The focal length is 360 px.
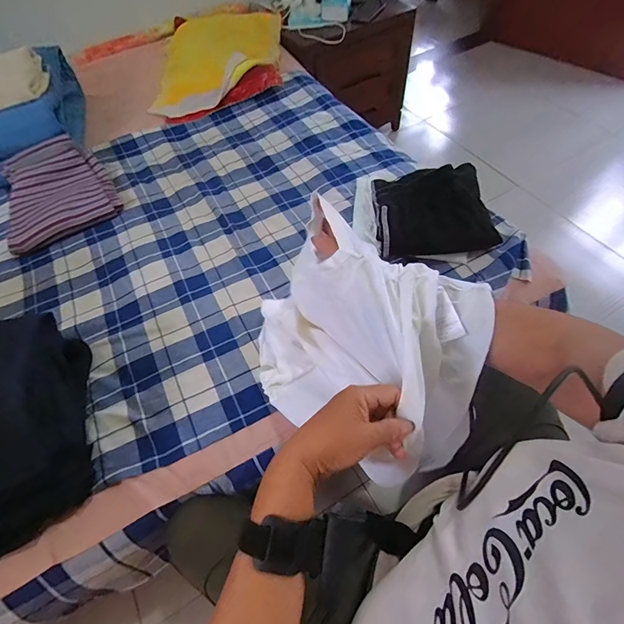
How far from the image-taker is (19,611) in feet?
1.620

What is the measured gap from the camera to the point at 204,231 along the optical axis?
0.816 metres

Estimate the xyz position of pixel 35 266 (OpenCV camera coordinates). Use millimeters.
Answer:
(-600, -99, 785)

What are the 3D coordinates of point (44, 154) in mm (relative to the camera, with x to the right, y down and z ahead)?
(-660, -390, 893)

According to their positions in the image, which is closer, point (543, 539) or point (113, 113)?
point (543, 539)

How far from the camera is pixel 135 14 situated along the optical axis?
1240 mm

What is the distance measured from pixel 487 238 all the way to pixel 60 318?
837 mm

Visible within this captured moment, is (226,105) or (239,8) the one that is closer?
(226,105)

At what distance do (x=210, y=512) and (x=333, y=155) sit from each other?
2.649 ft

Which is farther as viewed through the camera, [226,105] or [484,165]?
[484,165]

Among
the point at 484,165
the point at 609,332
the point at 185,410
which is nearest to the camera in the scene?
the point at 609,332

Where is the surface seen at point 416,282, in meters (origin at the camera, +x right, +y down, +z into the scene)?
(0.117, -0.033, 0.404)

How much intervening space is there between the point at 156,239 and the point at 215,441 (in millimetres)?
486

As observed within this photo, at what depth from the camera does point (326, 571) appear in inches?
18.41

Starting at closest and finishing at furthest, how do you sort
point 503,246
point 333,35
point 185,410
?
point 185,410 → point 503,246 → point 333,35

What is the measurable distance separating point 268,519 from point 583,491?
0.748 feet

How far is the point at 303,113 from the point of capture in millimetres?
1002

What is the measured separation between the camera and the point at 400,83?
1493 millimetres

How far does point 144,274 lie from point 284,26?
1.093 m

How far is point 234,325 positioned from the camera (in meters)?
0.670

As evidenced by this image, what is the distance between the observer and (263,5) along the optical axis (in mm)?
1323

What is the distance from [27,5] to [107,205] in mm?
885

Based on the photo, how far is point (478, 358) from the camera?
15.64 inches
